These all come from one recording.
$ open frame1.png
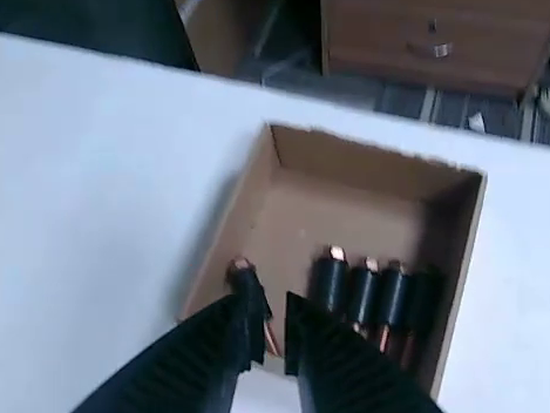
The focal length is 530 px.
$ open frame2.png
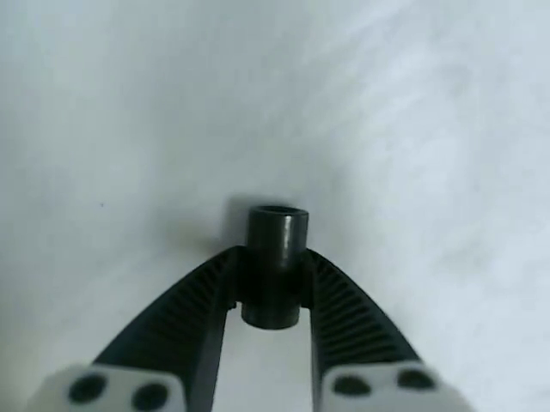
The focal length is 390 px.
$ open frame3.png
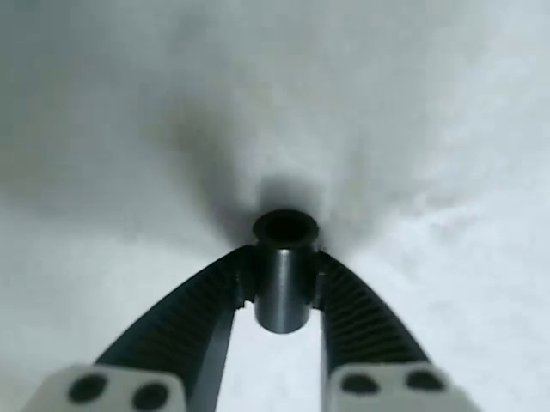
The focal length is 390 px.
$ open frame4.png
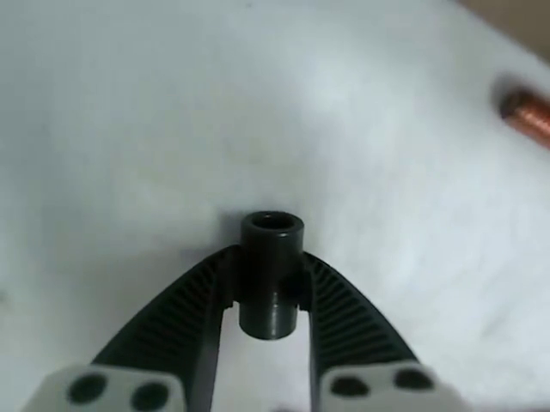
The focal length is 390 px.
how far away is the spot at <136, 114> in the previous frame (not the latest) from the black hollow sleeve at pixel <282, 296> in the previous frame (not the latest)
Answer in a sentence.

I get 6.9 cm.

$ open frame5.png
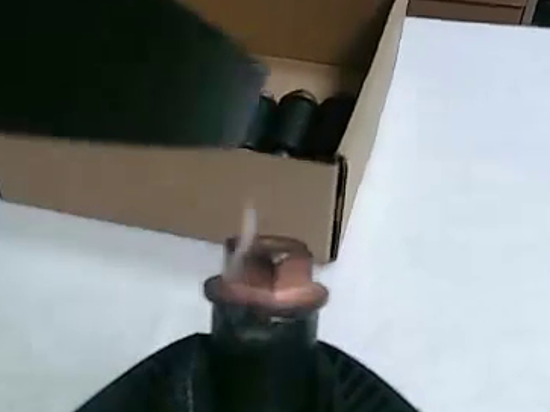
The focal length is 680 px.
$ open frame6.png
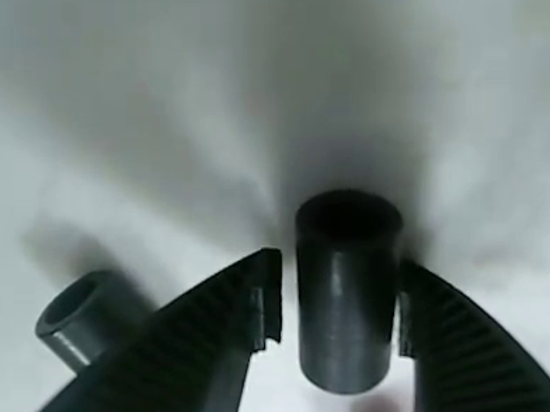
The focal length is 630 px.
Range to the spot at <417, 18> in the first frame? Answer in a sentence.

The spot at <417, 18> in the first frame sits about 118.7 cm away.

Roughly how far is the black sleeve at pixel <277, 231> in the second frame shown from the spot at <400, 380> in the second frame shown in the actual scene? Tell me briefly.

Straight line: 5.1 cm.

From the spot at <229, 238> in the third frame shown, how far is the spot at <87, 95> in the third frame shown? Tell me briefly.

6.3 cm

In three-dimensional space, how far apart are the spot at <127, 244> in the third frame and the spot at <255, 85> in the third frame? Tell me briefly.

~7.6 cm

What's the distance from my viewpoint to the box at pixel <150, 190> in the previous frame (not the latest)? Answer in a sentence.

The box at pixel <150, 190> in the previous frame (not the latest) sits about 27.1 cm away.

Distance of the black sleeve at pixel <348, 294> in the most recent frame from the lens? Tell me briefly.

Approximately 11.3 cm.

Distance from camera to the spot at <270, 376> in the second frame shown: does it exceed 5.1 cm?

yep

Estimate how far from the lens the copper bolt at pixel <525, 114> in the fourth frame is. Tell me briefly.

Looks like 11.3 cm.

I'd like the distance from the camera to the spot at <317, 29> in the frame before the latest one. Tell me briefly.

Around 37.6 cm.

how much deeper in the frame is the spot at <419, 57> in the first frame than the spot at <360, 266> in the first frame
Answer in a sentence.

My estimate is 92.1 cm.

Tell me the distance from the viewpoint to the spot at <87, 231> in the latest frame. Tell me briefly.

About 13.7 cm.

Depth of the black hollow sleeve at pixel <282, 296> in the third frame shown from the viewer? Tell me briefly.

12.0 cm, roughly.

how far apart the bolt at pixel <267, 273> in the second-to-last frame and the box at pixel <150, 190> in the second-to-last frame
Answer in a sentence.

My estimate is 16.5 cm.

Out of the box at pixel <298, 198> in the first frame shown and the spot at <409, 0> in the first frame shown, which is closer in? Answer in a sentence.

It looks like the box at pixel <298, 198> in the first frame shown is nearer.

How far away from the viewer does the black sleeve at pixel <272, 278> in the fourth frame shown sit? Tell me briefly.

Looks like 11.9 cm.

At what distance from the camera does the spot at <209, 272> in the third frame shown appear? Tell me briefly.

Roughly 11.3 cm from the viewpoint.

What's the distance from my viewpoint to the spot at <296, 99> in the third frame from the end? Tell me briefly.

Maybe 12.3 cm.

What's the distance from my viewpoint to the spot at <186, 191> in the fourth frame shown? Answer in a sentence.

It's about 13.5 cm away.

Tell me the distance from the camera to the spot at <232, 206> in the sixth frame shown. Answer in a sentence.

The spot at <232, 206> in the sixth frame shown sits about 12.5 cm away.

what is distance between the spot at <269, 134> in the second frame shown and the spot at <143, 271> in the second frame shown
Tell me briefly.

Close to 6.1 cm.

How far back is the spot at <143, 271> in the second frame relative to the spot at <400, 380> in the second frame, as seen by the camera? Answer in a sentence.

I'd say 5.2 cm.

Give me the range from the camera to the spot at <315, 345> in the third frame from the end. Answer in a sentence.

The camera is 8.8 cm from the spot at <315, 345> in the third frame from the end.

